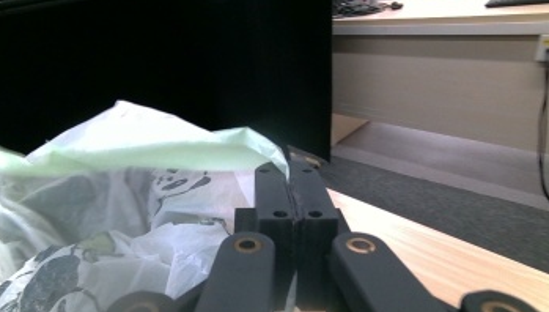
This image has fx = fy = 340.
**From the camera's point of view, which is nearer: the spot at pixel [194, 41] or the spot at pixel [548, 103]?**
the spot at pixel [548, 103]

**What's the depth of the spot at pixel [414, 137] in this frame?**
~205 cm

**Which would the camera see as farther away: the spot at pixel [184, 59] or the spot at pixel [508, 29]?**
the spot at pixel [184, 59]

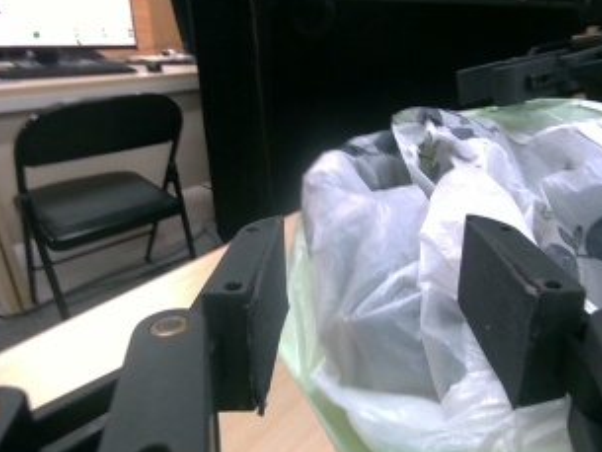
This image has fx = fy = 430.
**From the camera's point of view, which is nearer: the spot at pixel [208, 245] or the spot at pixel [237, 113]?**
the spot at pixel [237, 113]

**What's the depth of the spot at pixel [87, 154] in this frame?**
~119 cm

**Which would the camera see as farther away: the spot at pixel [158, 226] or the spot at pixel [271, 403]?**
the spot at pixel [158, 226]

